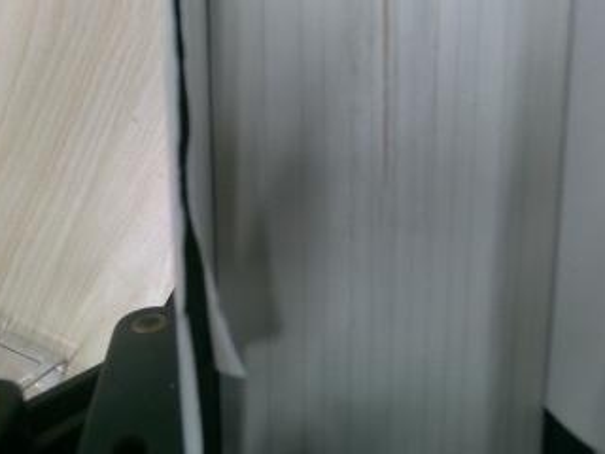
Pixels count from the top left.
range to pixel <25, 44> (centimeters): 23.0
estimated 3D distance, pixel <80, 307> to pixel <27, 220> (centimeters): 6.1
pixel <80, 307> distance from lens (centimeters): 24.2
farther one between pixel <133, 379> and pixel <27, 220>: pixel <27, 220>
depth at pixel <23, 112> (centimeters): 23.3
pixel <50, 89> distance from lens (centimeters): 23.3
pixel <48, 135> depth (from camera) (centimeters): 23.5
